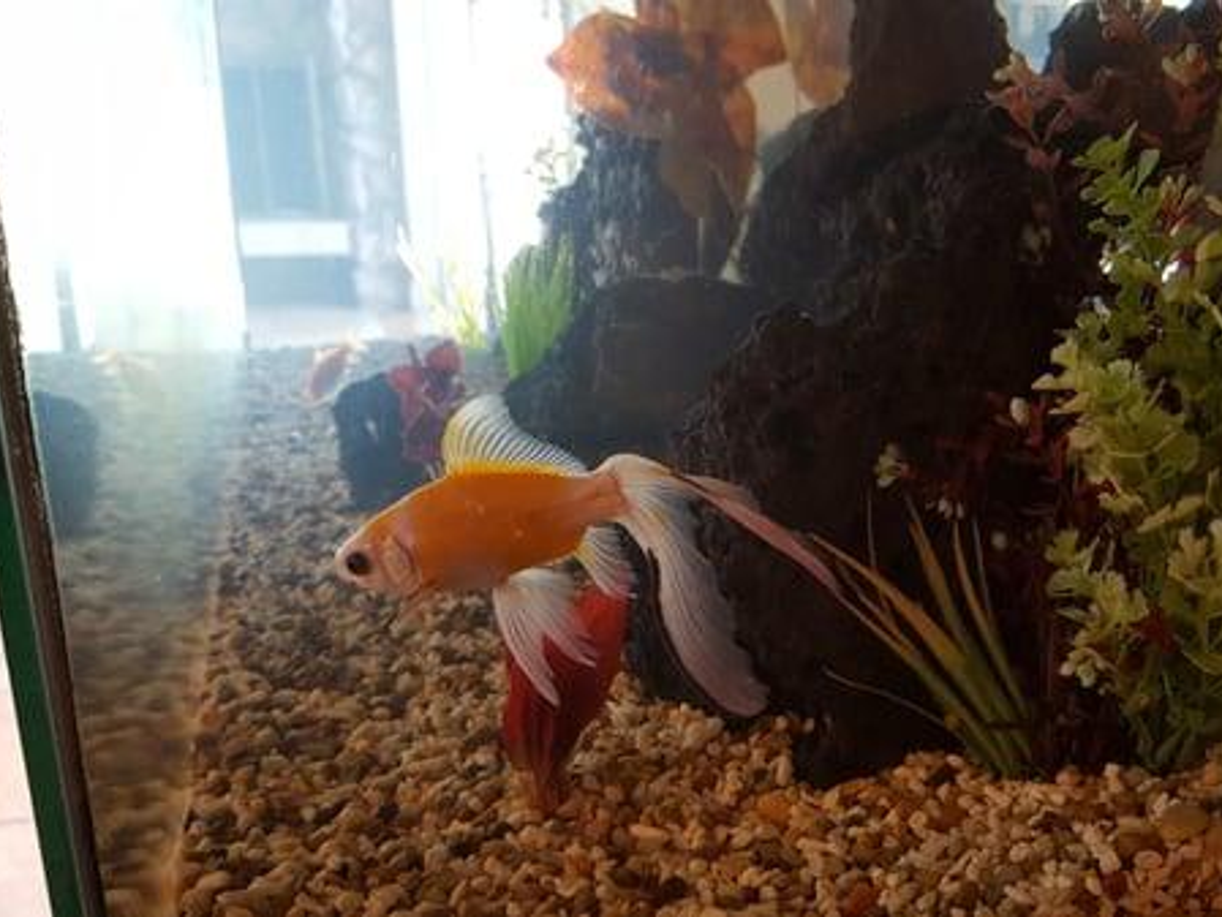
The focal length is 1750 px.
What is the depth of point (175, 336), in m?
0.47
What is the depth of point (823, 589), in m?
0.54
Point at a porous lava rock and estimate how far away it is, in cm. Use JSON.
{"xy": [866, 395], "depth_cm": 53.0}
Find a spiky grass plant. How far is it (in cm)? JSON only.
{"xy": [948, 646], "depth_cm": 55.7}
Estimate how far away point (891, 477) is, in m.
0.53
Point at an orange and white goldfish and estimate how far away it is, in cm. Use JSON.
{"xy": [548, 526], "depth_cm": 50.8}
